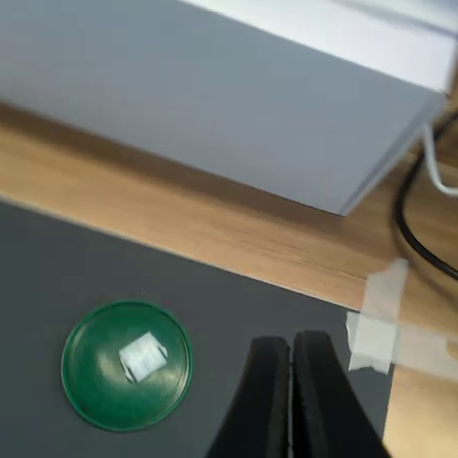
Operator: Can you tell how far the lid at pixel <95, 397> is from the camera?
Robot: 431mm
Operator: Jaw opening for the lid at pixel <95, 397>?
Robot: 89mm
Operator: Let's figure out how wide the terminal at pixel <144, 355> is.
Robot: 29mm
